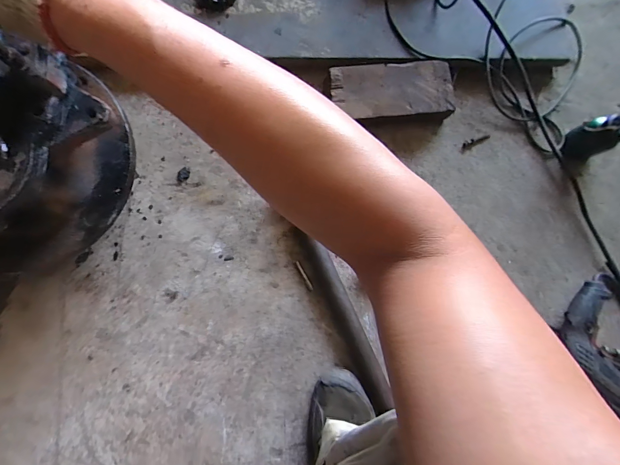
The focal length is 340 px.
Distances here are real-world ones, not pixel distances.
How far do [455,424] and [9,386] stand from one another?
654mm

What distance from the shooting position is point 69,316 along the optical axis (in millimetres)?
532

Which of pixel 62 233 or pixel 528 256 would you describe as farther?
pixel 528 256

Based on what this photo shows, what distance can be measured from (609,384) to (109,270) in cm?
83.8

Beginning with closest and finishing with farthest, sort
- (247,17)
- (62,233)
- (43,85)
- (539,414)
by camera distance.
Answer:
(539,414) < (43,85) < (62,233) < (247,17)

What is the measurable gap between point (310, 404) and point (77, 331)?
1.250ft

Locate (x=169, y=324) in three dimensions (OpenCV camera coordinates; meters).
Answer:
(-0.225, 0.148, 0.545)

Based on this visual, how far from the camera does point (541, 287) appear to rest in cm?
60.7

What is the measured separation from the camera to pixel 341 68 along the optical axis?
1.903 feet

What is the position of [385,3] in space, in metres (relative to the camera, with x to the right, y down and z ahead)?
(0.137, -0.417, 0.619)

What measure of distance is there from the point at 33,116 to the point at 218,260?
29.8cm

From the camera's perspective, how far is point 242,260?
0.57 meters

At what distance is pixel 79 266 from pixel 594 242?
85.9cm

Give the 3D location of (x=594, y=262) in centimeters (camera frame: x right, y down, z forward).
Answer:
(50.1, 5.3, 60.0)

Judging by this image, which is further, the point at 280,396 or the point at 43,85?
the point at 280,396

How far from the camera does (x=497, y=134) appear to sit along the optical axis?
641 millimetres

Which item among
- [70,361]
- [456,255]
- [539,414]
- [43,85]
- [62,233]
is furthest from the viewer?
[70,361]

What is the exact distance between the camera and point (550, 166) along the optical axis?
63.1cm

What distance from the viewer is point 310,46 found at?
591 mm

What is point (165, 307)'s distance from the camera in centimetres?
54.8

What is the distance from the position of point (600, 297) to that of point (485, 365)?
592mm

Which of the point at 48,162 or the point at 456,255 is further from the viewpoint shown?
the point at 48,162

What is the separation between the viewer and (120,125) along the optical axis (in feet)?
1.55
